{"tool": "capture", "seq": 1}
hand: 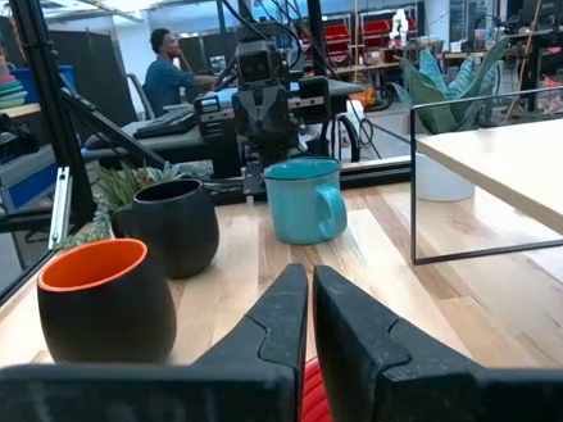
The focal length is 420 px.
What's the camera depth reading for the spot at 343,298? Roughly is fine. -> 82mm.
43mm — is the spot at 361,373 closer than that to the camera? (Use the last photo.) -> No.
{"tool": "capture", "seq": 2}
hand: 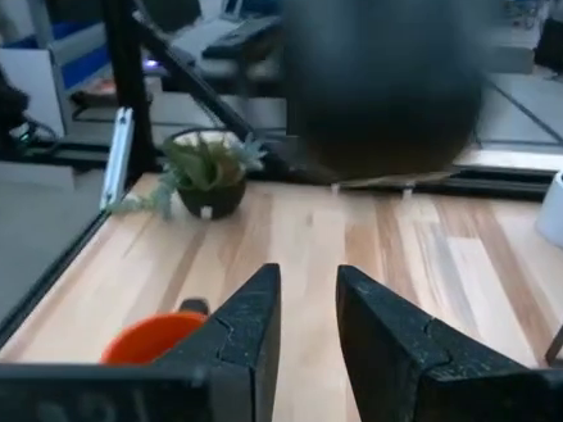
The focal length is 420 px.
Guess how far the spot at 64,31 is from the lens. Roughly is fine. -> 2417mm.
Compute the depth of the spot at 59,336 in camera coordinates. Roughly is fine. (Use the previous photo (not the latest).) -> 299mm.
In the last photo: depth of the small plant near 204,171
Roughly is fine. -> 505mm.
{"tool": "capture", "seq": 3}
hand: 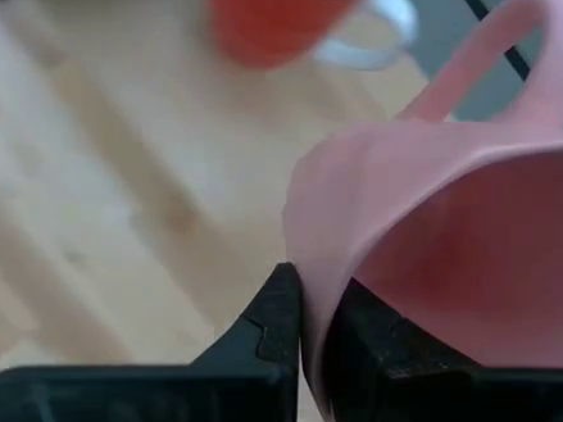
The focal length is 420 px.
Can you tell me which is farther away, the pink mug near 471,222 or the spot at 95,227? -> The spot at 95,227.
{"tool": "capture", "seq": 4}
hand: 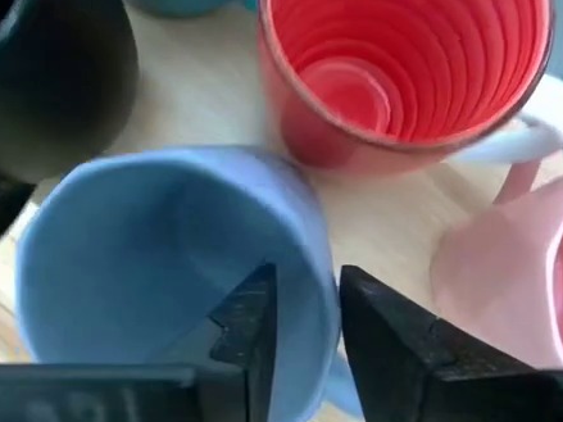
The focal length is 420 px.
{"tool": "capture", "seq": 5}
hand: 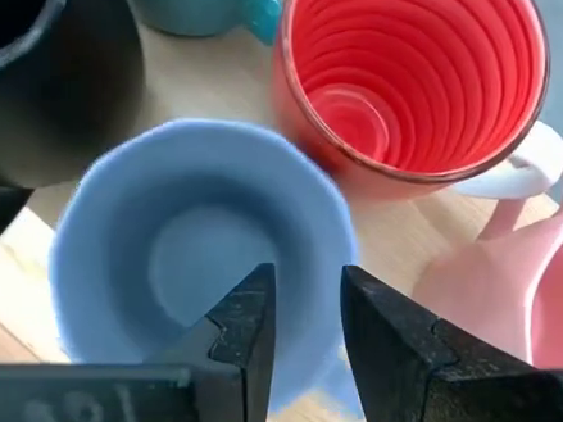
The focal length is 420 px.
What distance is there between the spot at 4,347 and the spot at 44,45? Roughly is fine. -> 272mm.
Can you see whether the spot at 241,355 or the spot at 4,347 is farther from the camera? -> The spot at 4,347.
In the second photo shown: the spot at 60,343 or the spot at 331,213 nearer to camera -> The spot at 60,343.
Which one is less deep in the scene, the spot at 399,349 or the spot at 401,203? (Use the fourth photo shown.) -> The spot at 399,349.
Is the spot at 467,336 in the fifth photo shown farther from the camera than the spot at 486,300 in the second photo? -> No.
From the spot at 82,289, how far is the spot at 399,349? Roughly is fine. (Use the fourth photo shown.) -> 84mm.
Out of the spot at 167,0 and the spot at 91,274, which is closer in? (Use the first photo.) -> The spot at 91,274.
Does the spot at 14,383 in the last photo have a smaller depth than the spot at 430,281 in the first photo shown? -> Yes.
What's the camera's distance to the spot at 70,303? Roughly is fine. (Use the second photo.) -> 427mm.
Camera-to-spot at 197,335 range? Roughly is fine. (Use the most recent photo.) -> 68mm.
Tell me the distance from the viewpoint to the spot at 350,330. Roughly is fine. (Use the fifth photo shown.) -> 93mm.
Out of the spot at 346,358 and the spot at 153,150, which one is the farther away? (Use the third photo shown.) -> The spot at 153,150.
